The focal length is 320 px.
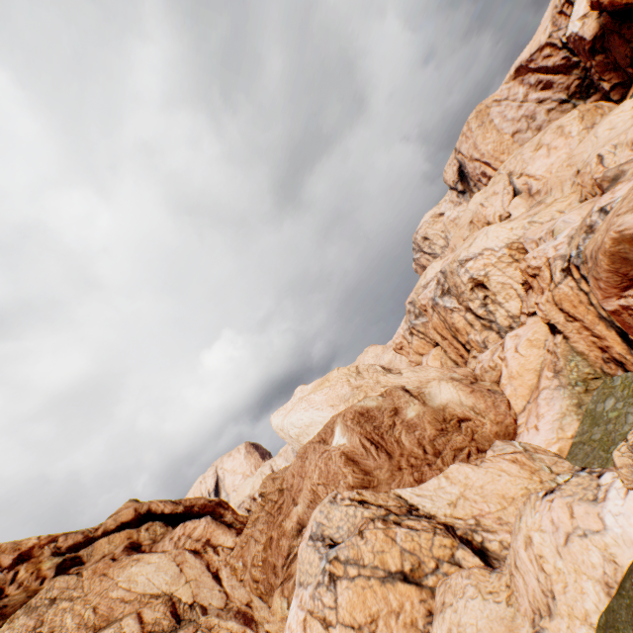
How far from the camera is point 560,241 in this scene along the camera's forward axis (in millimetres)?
23078

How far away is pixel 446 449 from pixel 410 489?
159 inches

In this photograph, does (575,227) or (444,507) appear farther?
(575,227)

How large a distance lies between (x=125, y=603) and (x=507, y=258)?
46.3 metres

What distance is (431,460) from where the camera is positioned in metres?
22.4

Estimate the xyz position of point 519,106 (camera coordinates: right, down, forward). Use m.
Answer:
(46.08, -47.65, 71.75)

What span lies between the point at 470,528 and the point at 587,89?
3209 inches

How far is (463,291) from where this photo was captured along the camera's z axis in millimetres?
42375

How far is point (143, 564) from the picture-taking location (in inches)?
869

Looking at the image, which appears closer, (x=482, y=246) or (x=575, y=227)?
(x=575, y=227)

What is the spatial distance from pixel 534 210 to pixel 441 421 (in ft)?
108

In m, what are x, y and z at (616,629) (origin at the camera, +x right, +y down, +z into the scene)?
(7.51, 7.84, 7.92)

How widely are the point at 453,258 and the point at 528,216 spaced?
9757 millimetres

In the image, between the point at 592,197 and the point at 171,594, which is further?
the point at 592,197

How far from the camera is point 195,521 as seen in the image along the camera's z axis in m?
28.4

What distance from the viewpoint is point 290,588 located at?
1875cm

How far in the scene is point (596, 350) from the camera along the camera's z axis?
21.6 m

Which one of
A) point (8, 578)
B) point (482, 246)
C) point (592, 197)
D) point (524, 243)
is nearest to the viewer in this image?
point (8, 578)

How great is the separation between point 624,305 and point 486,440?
2149 cm

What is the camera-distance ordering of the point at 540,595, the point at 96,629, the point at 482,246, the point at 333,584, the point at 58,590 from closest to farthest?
the point at 540,595 → the point at 333,584 → the point at 96,629 → the point at 58,590 → the point at 482,246

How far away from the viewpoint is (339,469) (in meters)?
21.9

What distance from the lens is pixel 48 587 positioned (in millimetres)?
19953

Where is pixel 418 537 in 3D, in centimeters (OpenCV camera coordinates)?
(545, 1178, 1686)
